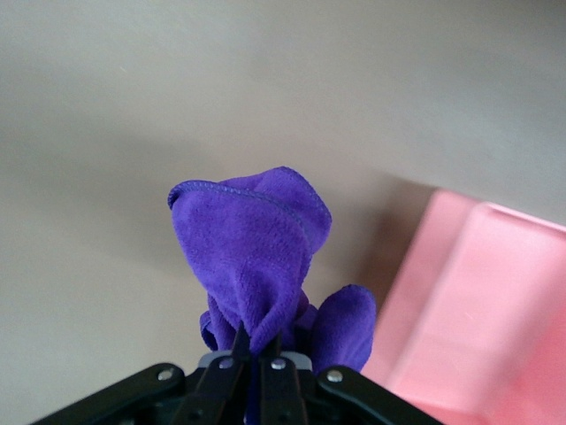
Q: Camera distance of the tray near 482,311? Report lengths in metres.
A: 0.450 m
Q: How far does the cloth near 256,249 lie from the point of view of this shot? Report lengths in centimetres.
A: 16.3 cm
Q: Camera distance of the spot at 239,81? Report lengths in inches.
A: 14.2 in
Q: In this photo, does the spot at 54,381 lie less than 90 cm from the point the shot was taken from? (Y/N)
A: Y
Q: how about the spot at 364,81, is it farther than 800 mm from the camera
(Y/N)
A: N
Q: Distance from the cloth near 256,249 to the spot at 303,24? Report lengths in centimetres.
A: 28.1 cm
